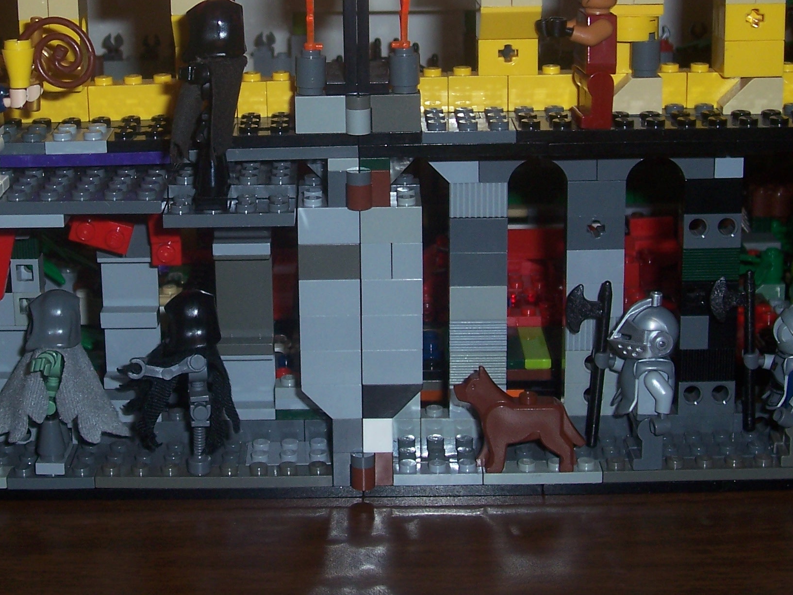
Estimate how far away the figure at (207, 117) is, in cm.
36.6
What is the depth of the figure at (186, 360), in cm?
40.6
